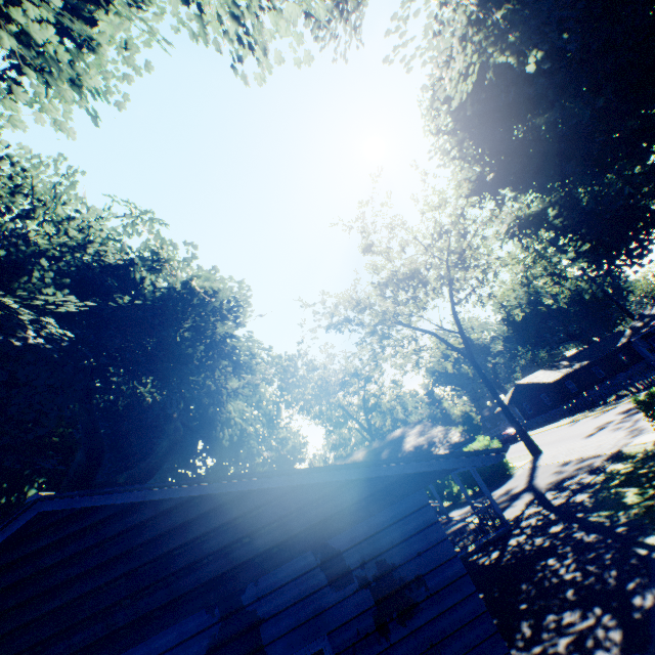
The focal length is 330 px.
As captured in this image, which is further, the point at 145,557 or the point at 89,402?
the point at 89,402

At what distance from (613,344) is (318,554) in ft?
201

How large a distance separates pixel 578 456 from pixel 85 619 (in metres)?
23.6

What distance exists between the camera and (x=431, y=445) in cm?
1567

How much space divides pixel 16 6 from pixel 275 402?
24484mm

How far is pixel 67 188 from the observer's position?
12.7 metres

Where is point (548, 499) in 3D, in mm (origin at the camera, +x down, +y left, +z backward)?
(7730, -9886, -14680)

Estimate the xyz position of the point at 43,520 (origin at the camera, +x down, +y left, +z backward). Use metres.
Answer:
(2.92, 4.29, -4.95)

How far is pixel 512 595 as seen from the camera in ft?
28.7

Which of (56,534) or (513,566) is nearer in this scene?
(56,534)

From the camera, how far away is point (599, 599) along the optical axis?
6.94 metres

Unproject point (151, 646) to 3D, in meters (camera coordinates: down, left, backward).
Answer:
(4.16, 2.29, -4.28)

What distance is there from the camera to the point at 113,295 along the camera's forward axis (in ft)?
53.9

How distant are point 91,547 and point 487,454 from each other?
19.6 feet

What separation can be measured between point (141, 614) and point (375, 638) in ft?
10.3

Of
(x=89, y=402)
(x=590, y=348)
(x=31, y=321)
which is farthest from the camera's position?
(x=590, y=348)

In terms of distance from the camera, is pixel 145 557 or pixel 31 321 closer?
pixel 145 557

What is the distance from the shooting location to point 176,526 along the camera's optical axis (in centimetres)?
491

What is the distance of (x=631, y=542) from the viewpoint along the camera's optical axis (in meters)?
8.29

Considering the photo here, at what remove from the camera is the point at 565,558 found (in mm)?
9188

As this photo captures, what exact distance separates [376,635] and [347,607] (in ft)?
1.53

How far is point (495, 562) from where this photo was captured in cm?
1120

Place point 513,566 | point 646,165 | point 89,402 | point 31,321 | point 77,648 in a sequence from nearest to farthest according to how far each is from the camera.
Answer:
point 77,648
point 513,566
point 31,321
point 89,402
point 646,165
